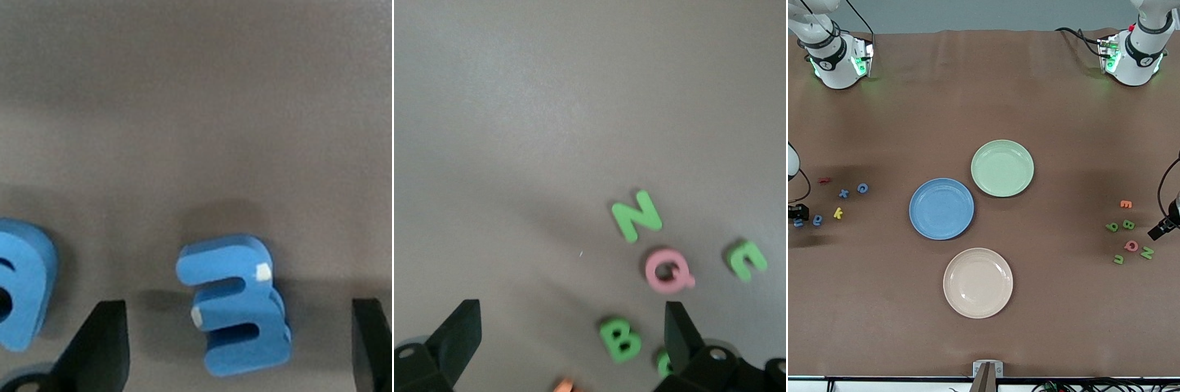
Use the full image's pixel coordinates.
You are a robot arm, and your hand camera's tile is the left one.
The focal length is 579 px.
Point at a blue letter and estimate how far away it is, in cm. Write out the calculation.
Pixel: (232, 305)
Edge pixels: (216, 239), (252, 371)
Size in the image = √((252 − 216)² + (371 − 239)²) = 137 px
True size ≈ 3.7 cm
Distance from the camera = focal length × true size / size in the image = 579 × 3.7 / 137 = 15.6 cm
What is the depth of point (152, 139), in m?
0.148
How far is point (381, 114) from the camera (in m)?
0.146
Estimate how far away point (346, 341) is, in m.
0.159
